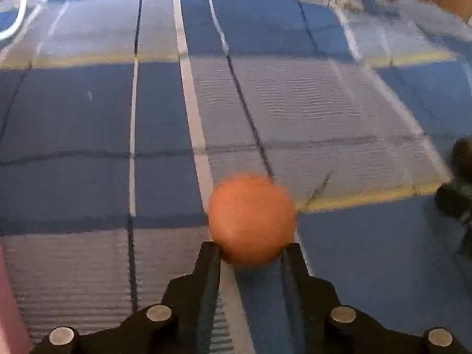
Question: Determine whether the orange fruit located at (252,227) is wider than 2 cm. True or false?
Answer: True.

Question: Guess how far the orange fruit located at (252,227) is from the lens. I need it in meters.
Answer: 0.118 m.

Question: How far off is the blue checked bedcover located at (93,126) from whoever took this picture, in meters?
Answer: 0.184 m.

